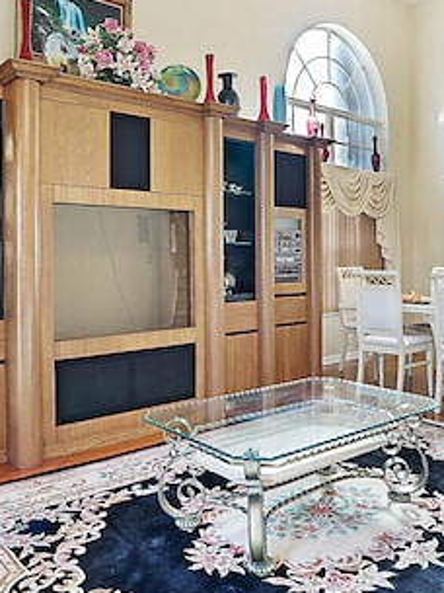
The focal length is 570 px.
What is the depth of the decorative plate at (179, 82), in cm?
378.9
